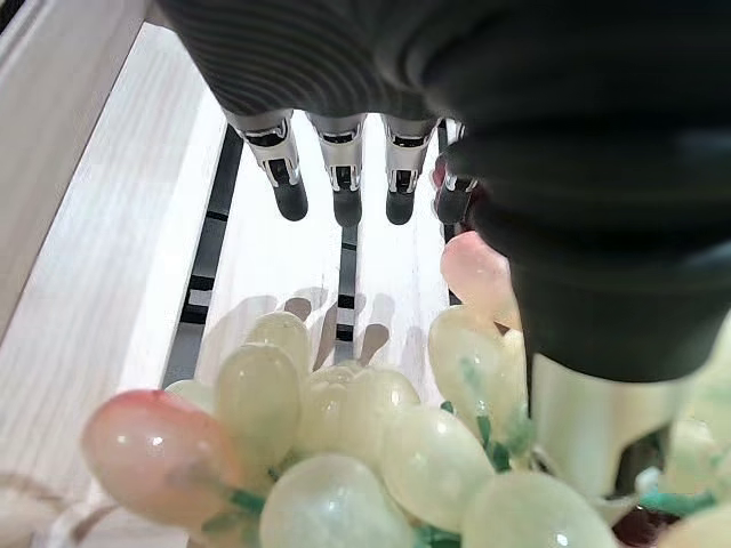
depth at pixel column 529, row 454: 3.3 in.
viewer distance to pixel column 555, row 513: 2.8 in.
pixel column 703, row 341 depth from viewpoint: 2.3 in.
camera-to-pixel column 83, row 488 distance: 4.6 in.
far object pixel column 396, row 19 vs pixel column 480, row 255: Pixel column 480, row 255.
